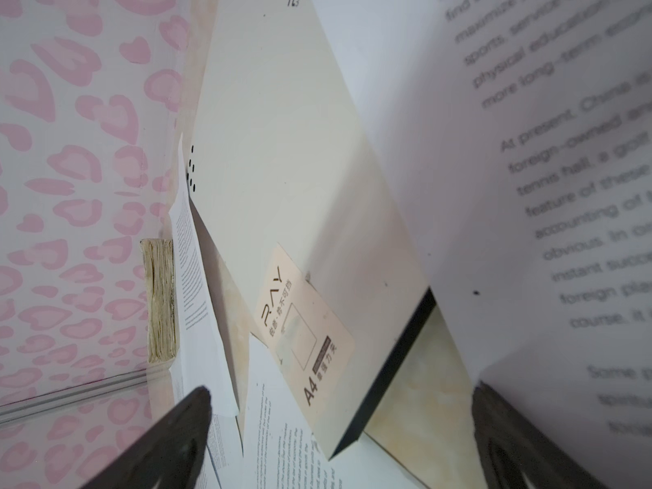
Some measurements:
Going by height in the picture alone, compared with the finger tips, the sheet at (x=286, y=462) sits lower.
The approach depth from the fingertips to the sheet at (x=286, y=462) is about 0.049 m.
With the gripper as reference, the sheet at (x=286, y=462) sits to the left.
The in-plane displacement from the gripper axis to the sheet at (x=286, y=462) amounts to 0.037 m to the left and 0.131 m down.
